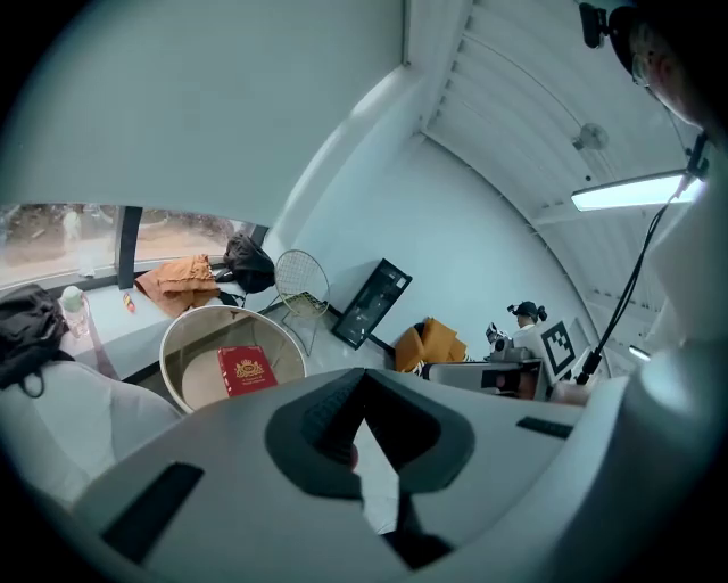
Prompt: I'd like the distance from the camera to the book at x=246, y=370. I need it in metres. Round it. Just the number.
Response: 0.5

Prompt: Taking pixel x=290, y=139 as the reference, how far behind it is pixel x=402, y=248 in depth? I need it in metres. Round it. Just the number.
Response: 1.4

Prompt: Where along the depth axis is pixel x=461, y=323, counting from the camera? I need it in metres. Round it. Just the number.
Response: 2.2

